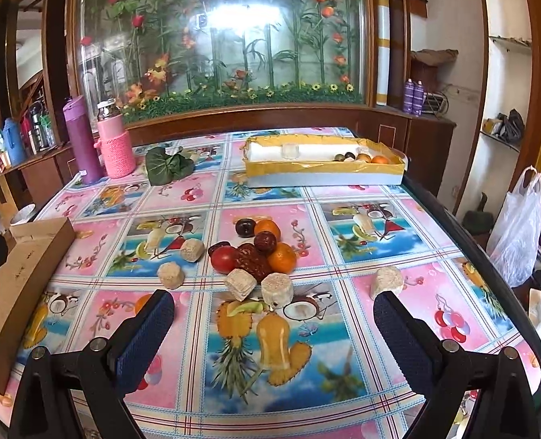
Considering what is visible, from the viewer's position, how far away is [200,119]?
1247 mm

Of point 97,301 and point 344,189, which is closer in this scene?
point 97,301

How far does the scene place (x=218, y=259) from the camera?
252 mm

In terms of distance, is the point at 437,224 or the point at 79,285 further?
the point at 437,224

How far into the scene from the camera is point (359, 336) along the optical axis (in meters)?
0.191

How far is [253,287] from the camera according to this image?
22.9 cm

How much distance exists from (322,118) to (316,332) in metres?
1.326

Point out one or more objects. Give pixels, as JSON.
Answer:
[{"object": "white plastic bag", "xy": [519, 225]}]

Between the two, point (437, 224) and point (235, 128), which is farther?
point (235, 128)

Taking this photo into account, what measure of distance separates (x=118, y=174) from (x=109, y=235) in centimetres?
24.7

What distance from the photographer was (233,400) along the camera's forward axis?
148 millimetres

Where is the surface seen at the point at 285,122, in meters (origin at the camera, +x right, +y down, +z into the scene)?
(0.080, -0.542, 1.309)

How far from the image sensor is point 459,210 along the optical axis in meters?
1.102

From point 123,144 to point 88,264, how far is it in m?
0.323

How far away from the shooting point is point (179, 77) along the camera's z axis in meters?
1.193

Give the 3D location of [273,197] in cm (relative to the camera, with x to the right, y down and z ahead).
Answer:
(0.4, -3.6, 39.5)

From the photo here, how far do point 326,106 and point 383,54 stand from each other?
60.6cm

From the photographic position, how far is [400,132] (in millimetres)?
1276
